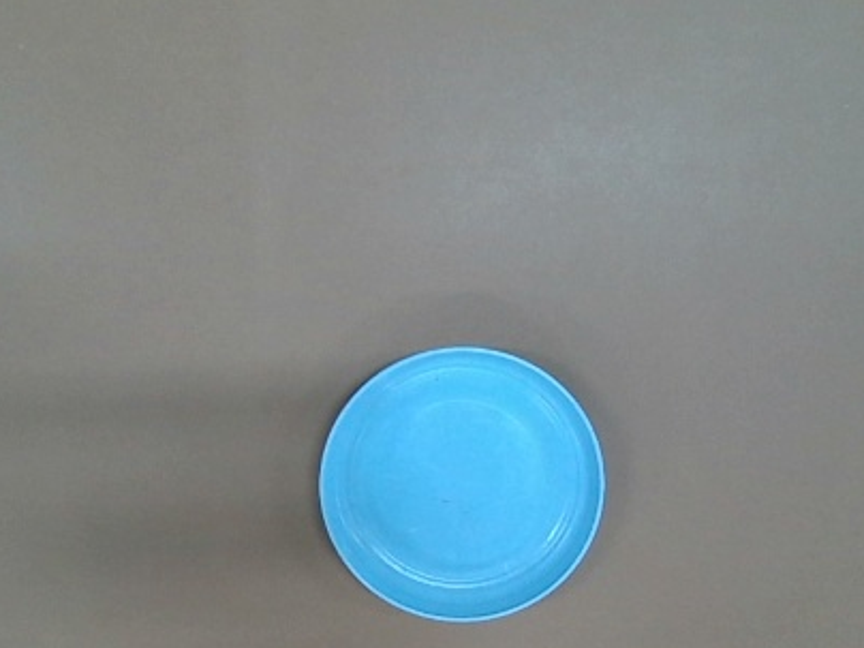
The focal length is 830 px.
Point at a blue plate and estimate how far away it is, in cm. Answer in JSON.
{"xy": [463, 484], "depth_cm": 59.2}
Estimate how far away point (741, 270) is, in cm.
55.8
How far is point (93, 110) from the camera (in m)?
0.55
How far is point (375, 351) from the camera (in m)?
0.58
